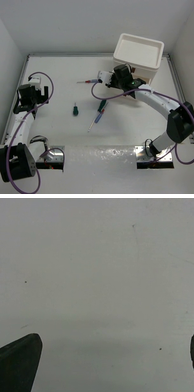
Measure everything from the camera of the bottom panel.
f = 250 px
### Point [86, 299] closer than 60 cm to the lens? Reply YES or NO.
YES

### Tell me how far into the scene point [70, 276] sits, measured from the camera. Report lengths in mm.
I'd say 297 mm.

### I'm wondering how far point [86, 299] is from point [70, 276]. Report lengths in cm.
Approximately 3.3 cm.

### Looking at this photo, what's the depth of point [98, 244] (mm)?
294 mm or so.

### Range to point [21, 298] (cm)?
It's about 31.2 cm away.

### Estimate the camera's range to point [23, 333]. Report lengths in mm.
Depth: 303 mm.

